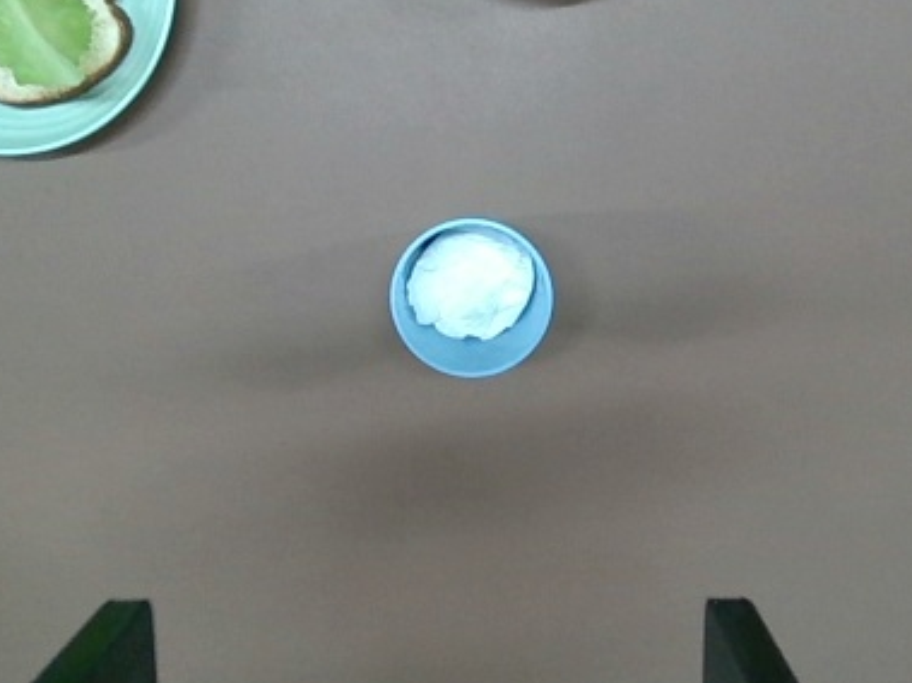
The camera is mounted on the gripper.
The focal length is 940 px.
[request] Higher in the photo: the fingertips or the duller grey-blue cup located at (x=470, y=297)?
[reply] The duller grey-blue cup located at (x=470, y=297) is higher in the photo.
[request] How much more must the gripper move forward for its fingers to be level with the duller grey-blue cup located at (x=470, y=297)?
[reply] About 0.372 metres along the axis.
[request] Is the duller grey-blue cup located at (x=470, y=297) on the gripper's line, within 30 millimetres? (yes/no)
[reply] Yes
